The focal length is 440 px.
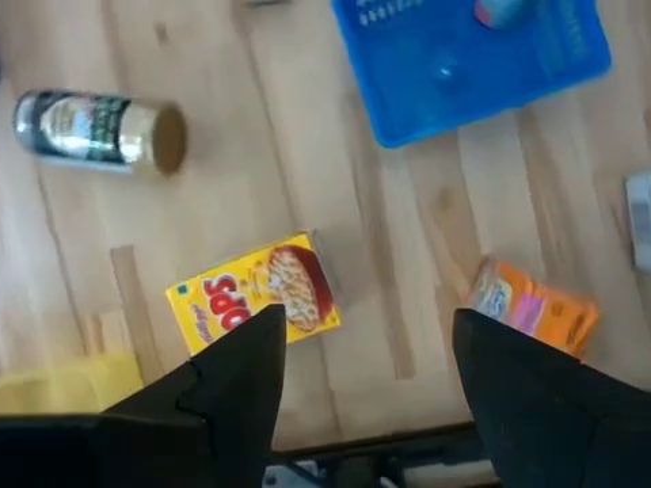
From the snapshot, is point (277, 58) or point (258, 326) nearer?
point (258, 326)

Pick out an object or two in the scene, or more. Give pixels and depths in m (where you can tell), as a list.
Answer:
- orange packet (532,308): 0.223 m
- yellow box (255,301)

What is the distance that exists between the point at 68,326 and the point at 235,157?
21.4 cm

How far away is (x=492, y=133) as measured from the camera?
337mm

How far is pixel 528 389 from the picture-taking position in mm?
73

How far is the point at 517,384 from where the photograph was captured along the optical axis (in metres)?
0.076

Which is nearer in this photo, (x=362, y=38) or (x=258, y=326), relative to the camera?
(x=258, y=326)

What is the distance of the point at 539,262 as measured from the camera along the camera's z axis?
33.9 cm

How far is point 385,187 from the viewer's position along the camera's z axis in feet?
1.149

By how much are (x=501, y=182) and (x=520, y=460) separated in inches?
11.60

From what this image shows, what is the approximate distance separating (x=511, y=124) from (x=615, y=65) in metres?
0.084

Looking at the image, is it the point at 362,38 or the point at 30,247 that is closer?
the point at 362,38

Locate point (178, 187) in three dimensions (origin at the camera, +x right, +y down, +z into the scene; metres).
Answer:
(-0.124, -0.047, 0.371)

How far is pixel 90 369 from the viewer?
1.094 ft

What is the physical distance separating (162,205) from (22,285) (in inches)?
6.04

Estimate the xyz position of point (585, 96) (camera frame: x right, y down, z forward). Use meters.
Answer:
(0.195, -0.111, 0.326)

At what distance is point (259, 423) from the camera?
83 mm

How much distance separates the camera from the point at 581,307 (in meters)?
0.220
